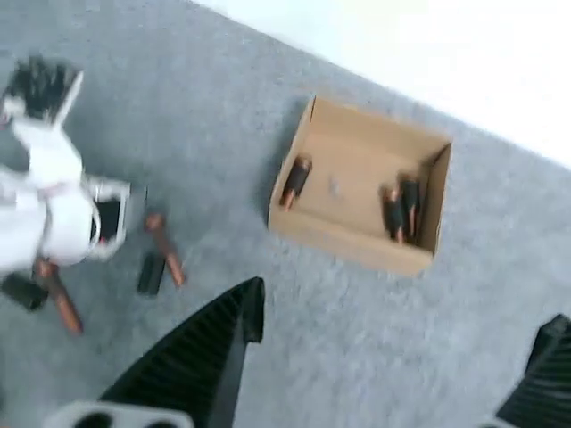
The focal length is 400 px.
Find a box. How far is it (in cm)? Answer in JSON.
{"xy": [359, 151], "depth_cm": 46.2}
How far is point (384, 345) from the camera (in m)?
0.361
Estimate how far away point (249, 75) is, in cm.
49.8
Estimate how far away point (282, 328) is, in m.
0.357
